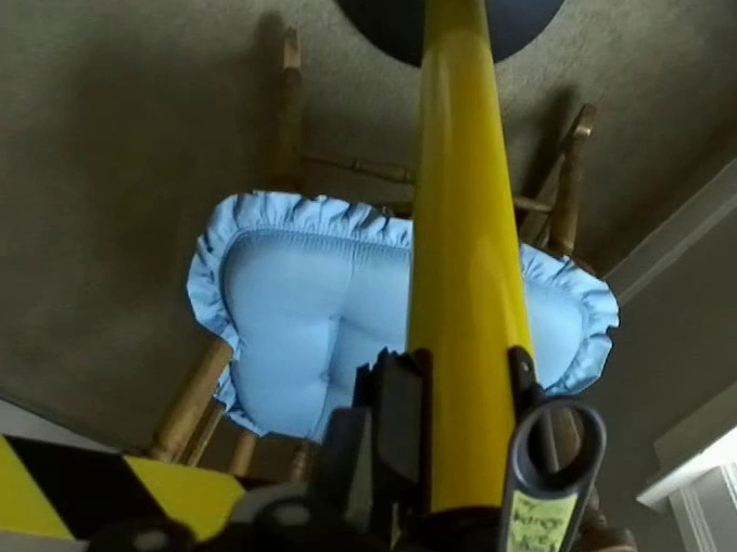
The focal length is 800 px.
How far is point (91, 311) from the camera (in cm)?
148.4
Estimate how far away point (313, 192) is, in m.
1.078
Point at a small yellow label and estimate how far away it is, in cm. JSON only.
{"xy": [542, 515], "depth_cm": 21.7}
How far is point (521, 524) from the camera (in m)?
0.220
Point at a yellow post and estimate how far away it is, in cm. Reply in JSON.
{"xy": [470, 325], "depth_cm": 36.3}
